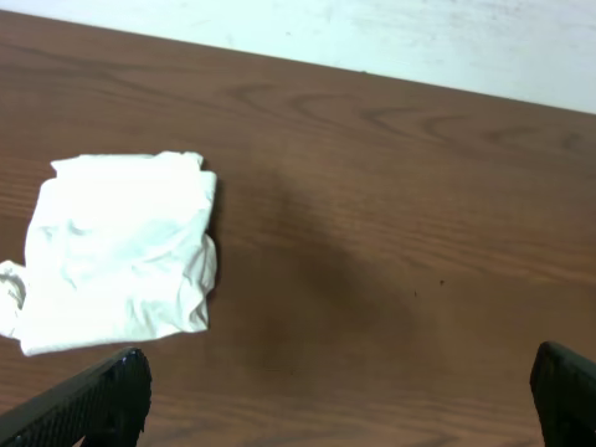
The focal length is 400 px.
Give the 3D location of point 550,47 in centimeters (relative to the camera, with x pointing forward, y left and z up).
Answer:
(58.3, -38.8, 27.0)

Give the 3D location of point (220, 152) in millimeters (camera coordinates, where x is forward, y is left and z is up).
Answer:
(531, 99, 92)

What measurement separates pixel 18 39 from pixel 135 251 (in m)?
0.446

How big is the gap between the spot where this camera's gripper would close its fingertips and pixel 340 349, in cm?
32.7

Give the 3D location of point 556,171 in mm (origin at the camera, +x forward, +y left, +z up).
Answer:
(580, -395, 79)

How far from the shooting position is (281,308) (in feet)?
1.392

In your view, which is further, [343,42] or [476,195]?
[343,42]

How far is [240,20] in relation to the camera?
61.0 centimetres

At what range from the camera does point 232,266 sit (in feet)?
1.460

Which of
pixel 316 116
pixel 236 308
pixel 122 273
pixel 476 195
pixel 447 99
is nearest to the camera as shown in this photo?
pixel 122 273

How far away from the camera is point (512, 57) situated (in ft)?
1.981

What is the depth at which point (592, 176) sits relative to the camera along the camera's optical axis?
0.582 m

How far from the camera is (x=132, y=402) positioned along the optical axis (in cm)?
9.3

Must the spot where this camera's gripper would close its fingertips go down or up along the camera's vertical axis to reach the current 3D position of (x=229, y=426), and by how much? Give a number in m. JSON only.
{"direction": "down", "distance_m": 0.146}

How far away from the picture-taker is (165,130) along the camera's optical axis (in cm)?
54.1

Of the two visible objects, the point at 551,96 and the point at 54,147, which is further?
the point at 551,96

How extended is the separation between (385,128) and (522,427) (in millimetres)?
414

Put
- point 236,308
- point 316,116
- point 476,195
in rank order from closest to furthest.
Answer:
point 236,308 < point 476,195 < point 316,116

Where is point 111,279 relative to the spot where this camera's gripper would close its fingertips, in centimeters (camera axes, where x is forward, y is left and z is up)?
(26.9, 16.8, -1.5)

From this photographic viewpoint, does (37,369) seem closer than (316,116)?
Yes

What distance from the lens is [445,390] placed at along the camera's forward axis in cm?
39.2

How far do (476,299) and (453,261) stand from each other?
5.2 centimetres

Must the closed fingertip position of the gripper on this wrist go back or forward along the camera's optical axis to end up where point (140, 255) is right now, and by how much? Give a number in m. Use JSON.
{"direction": "forward", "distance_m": 0.282}

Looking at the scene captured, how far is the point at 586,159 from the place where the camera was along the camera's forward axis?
1.980ft

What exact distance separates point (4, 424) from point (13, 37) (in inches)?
28.17

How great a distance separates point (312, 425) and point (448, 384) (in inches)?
5.68

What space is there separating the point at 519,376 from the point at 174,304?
0.356 m
